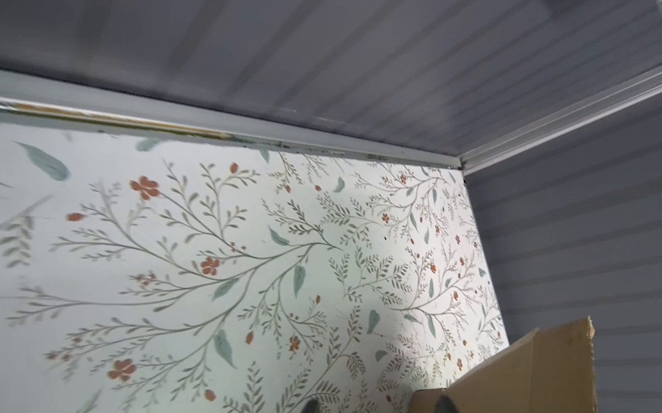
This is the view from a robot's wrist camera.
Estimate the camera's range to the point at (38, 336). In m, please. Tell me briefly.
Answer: It's 0.225 metres away.
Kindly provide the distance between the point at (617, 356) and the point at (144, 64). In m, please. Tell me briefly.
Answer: Close to 0.838 metres.
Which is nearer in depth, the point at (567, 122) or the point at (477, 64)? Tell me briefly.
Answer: The point at (477, 64) is closest.
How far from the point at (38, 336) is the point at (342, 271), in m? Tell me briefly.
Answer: About 0.259 metres apart.
